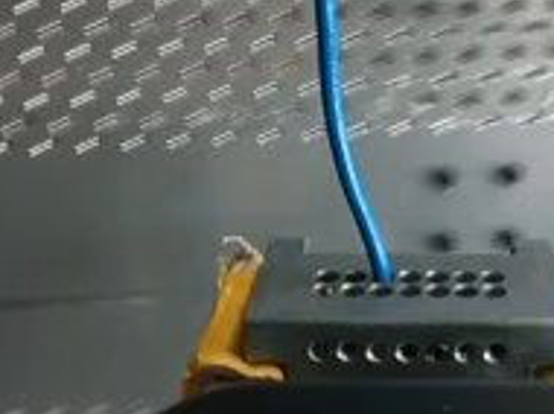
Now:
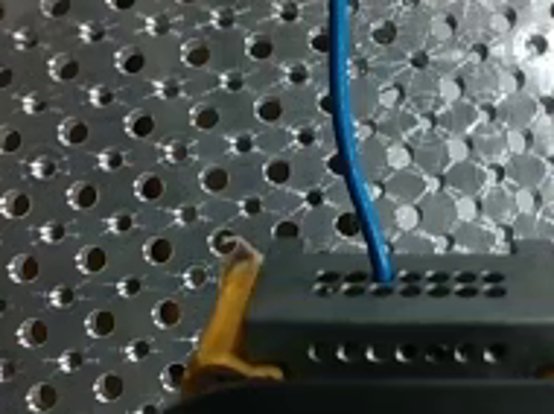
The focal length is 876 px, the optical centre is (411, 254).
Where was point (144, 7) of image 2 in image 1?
out of view
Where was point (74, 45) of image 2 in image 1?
out of view
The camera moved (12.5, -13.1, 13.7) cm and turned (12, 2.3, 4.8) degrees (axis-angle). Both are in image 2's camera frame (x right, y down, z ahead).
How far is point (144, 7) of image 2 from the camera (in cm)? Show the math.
Same point in image 1: out of view, so can't triangulate
Depth ≈ 28.5 cm
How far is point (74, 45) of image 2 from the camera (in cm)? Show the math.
Same point in image 1: out of view, so can't triangulate
Depth ≈ 28.3 cm
